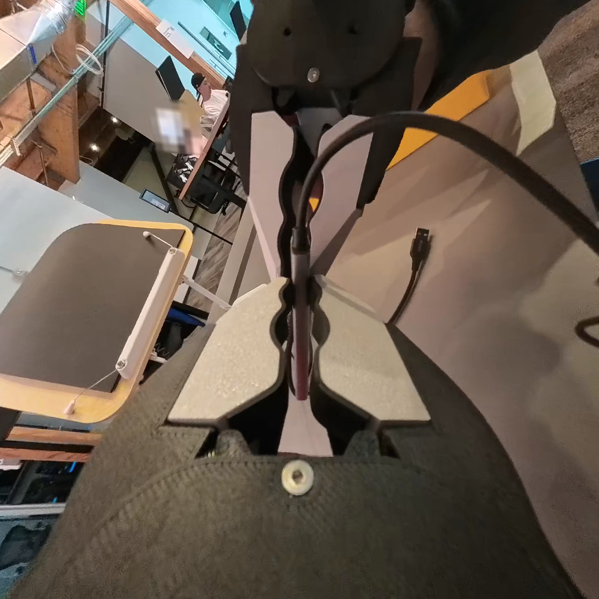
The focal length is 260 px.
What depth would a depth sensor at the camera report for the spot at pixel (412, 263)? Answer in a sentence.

It's roughly 24.6 centimetres from the lens.

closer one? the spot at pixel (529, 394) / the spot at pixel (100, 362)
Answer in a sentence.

The nearer one is the spot at pixel (529, 394).

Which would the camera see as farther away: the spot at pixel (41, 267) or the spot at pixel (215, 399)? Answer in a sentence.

The spot at pixel (41, 267) is more distant.

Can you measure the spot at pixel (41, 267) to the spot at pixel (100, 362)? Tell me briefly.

Roughly 30.4 centimetres in a straight line.

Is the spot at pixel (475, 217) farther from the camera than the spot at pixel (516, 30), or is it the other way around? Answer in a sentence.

The spot at pixel (475, 217) is deeper.

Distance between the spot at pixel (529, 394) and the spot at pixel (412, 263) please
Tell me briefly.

approx 13.4 centimetres

